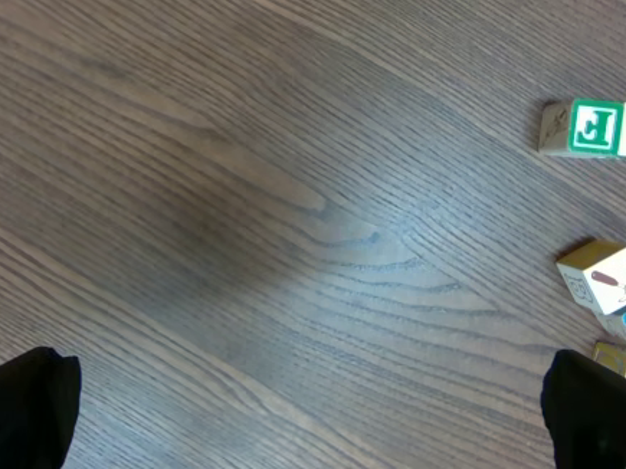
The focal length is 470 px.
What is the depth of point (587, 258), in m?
0.281
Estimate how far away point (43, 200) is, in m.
0.292
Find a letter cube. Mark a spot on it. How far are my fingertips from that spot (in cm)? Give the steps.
Where the fingertips would meet: at (289, 376), depth ≈ 9.5 cm
Letter cube: at (600, 272), depth ≈ 27.0 cm
Ahead = object depth − fingertip depth = 27.0 − 9.5 = 17.5 cm
Right of the fingertips ≈ 17.9 cm
Down from the fingertips ≈ 0.2 cm
Distance = √(ahead² + right² + down²) = √(17.5² + 17.9² + 0.2²) = 25.0 cm
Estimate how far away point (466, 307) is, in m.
0.302
